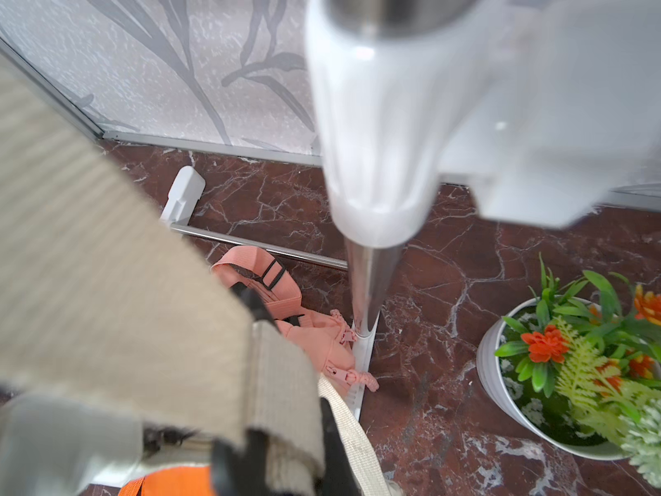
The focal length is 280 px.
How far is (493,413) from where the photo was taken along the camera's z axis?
36.9 centimetres

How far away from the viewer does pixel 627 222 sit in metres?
0.433

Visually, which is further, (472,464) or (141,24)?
(141,24)

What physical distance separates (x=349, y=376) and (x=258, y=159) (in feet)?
1.361

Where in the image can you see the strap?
(277,387)

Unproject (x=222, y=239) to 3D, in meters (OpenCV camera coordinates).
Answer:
(-0.200, -0.014, 0.497)

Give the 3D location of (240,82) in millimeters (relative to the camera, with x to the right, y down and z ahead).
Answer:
(-150, -254, 449)

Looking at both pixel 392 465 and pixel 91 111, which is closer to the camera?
pixel 392 465

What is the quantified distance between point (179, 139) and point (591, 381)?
2.435ft

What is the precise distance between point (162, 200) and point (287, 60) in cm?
36.1

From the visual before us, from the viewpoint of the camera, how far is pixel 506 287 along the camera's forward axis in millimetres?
420

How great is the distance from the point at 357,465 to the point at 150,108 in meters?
0.688

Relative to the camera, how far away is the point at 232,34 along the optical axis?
38.0 cm

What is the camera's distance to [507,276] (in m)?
0.424

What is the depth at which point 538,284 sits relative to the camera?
0.417 meters

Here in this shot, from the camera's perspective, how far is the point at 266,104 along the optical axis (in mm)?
480

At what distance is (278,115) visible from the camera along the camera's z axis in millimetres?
495
